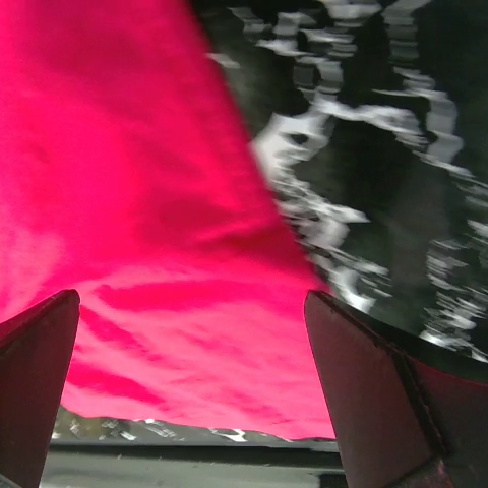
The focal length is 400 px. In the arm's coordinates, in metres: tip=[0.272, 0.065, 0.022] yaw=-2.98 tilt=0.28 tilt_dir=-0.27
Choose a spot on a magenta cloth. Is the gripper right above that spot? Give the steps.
Magenta cloth: pixel (56, 142)
Going straight down, the gripper lands at: (196, 281)
Gap right in the picture ≈ -0.047 m
Gap up in the picture ≈ 0.053 m
Picture right, in the arm's axes = (cos(yaw), sin(yaw)) = (cos(-2.98), sin(-2.98)) = (-0.987, -0.161)
Picture up, in the arm's axes = (-sin(yaw), cos(yaw)) = (0.161, -0.987)
Move = gap right × picture right + gap up × picture up = -0.047 × (-0.987, -0.161) + 0.053 × (0.161, -0.987) = (0.055, -0.045) m
New position = tip + move = (0.272, 0.065) + (0.055, -0.045) = (0.327, 0.020) m
Length of the move = √(0.055² + (-0.045)²) = 0.071 m
Lined up (within 0.02 m)? 0.071 ≥ 0.02, so no
